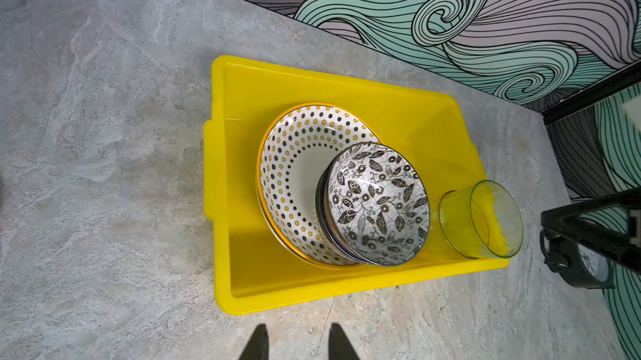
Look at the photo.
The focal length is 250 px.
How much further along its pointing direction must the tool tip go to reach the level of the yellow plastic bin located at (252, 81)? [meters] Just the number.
0.256
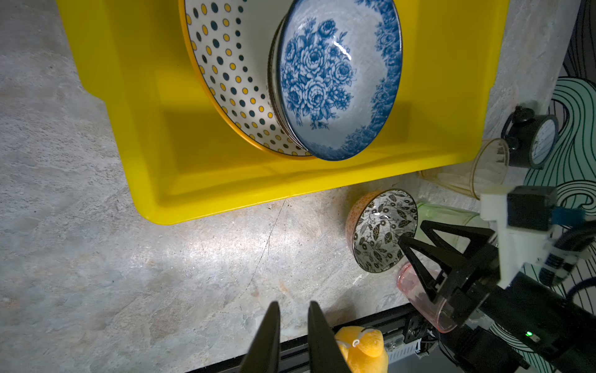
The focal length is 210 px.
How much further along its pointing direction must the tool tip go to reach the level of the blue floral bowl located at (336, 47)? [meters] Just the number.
0.153
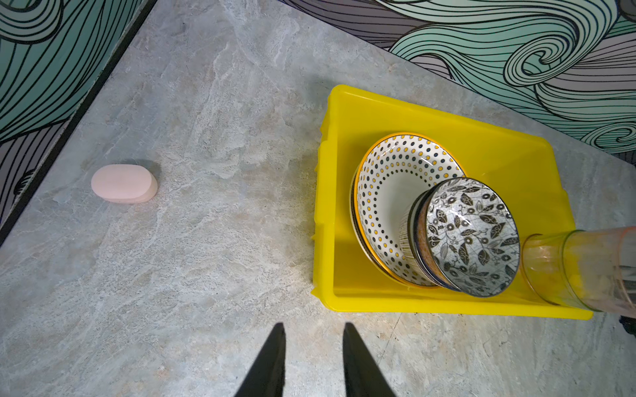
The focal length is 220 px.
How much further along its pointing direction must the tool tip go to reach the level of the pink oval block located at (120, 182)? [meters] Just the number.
0.180
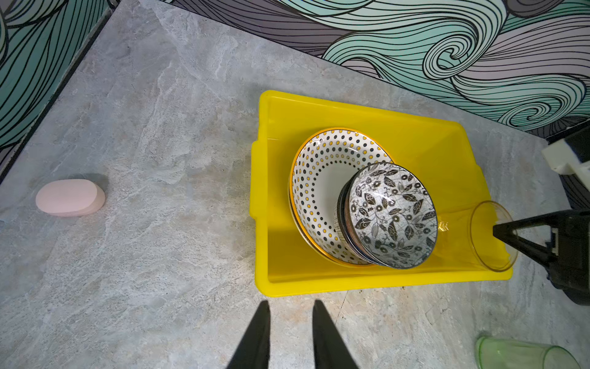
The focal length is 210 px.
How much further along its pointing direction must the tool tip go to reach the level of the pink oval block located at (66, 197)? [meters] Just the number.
0.161
